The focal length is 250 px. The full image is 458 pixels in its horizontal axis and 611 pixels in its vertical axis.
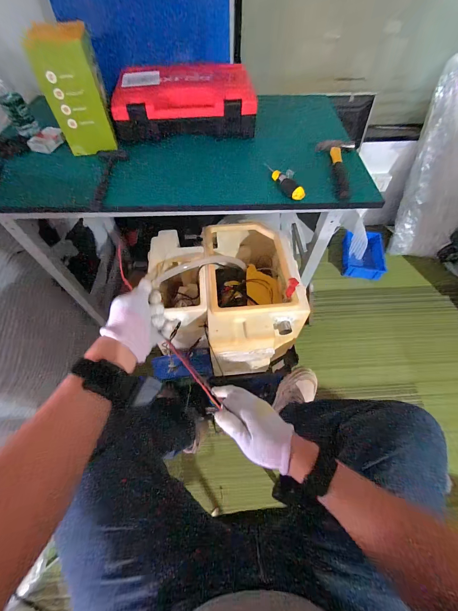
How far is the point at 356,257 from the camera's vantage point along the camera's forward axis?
54.08 inches

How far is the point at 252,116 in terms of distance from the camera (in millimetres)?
641

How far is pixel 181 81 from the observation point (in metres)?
0.666

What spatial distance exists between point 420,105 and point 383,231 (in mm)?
615

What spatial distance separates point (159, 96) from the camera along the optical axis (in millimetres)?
636

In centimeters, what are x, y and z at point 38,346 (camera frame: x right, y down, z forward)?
(-57.4, 12.2, 75.3)

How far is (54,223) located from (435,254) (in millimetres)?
1971

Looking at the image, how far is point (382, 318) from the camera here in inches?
60.87

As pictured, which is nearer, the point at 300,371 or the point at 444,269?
the point at 300,371

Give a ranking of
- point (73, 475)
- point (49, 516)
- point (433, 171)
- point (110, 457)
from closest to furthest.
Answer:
1. point (49, 516)
2. point (73, 475)
3. point (110, 457)
4. point (433, 171)

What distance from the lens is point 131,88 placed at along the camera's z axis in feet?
2.061

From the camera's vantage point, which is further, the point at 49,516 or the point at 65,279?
the point at 65,279

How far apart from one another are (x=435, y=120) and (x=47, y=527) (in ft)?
5.546

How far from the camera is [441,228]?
1.400 meters

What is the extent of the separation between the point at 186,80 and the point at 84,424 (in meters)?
0.831

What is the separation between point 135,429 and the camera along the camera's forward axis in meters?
0.447

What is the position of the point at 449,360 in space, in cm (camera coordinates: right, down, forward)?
(112.6, 28.1, 127.5)

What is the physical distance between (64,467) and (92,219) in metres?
1.145

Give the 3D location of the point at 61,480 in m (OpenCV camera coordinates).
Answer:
(-0.173, 0.181, 0.259)

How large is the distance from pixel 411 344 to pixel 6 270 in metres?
1.858

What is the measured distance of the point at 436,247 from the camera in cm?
146.9

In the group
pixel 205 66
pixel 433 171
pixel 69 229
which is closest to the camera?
pixel 205 66

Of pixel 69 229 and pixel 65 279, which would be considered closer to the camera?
pixel 65 279
